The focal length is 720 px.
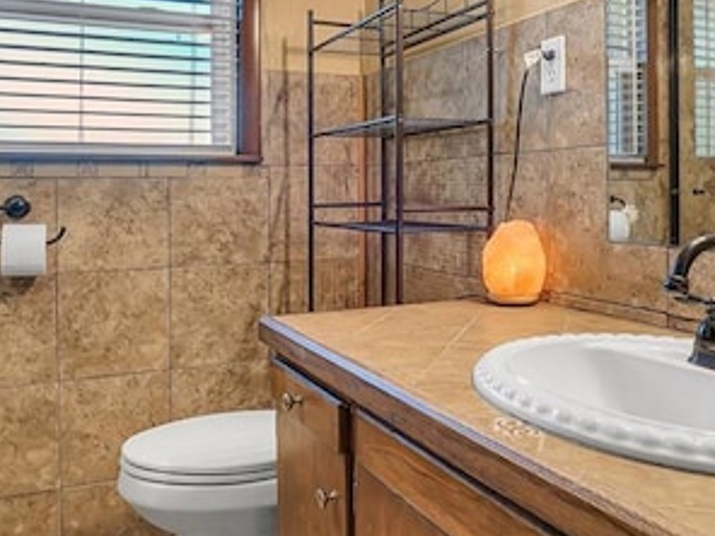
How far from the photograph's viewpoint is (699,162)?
1234mm

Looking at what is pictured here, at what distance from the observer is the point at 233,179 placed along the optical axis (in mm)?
2172

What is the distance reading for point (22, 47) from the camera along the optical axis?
1.96 m

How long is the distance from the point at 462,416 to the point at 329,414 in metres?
0.35

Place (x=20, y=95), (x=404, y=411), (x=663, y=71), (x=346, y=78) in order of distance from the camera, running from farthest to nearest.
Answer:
(x=346, y=78) > (x=20, y=95) > (x=663, y=71) > (x=404, y=411)

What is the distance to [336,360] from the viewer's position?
1.08m

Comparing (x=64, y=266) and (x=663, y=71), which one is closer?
(x=663, y=71)

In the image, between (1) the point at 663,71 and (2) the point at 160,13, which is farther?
(2) the point at 160,13

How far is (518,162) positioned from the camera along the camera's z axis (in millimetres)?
1642

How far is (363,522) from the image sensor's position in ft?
3.42

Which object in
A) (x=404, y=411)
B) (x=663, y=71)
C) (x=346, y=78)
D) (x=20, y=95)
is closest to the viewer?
(x=404, y=411)

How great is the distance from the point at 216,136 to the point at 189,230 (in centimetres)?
31

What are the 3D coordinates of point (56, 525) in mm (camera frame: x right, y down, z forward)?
(-840, 712, 2081)

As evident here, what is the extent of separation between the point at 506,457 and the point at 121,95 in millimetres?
1757

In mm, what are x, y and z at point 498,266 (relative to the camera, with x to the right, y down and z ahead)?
(298, -6, 1507)

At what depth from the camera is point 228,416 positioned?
6.26ft

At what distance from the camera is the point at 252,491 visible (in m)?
1.59

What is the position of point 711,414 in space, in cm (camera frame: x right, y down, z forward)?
(46, 19, 94)

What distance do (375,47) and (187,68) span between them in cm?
61

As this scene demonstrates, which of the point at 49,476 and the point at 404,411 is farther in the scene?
the point at 49,476

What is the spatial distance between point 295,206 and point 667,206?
4.08 ft

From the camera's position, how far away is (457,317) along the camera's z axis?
1.39 m

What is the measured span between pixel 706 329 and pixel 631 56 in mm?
605
